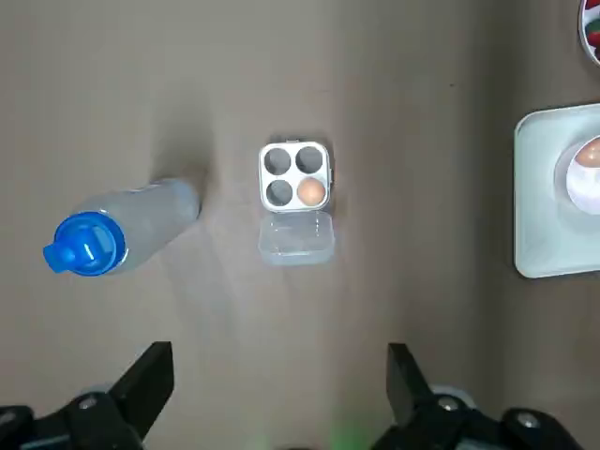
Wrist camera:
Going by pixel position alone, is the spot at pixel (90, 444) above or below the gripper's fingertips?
below
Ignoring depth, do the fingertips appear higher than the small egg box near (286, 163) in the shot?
nope
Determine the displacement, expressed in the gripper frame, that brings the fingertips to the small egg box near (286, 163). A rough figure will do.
left by 2 centimeters; up by 10 centimeters; forward by 41 centimeters
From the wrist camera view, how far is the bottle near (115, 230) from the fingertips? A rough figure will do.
27 centimeters
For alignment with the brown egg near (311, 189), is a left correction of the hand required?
nope
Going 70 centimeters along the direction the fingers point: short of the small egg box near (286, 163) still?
nope
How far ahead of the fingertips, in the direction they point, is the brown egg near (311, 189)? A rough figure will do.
38 centimeters
